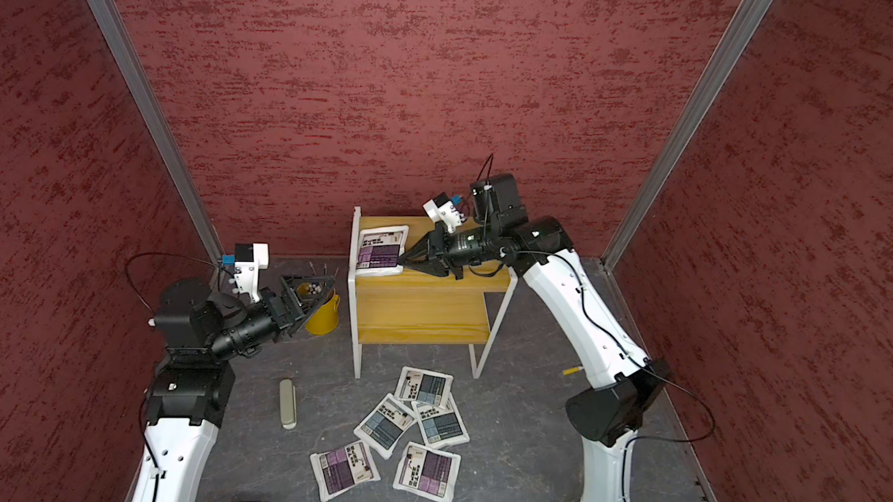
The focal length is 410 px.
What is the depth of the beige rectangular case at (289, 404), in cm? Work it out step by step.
Opposite edges: (289, 378), (289, 430)
Real span ≈ 11.2 cm
Span in pixels = 430 - 378 = 52 px
Distance from the camera = focal length × real span / span in pixels = 410 × 11.2 / 52 = 88.3 cm
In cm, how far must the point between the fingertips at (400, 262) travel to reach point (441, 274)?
8.2
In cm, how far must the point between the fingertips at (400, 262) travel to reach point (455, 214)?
12.7
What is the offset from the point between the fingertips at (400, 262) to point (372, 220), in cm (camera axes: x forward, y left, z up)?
11.9, 5.7, 9.7
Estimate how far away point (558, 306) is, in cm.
54.9
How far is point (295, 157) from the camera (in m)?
1.01
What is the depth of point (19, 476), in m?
0.61
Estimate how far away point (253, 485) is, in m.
0.83
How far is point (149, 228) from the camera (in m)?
0.93
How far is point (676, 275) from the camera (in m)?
0.99
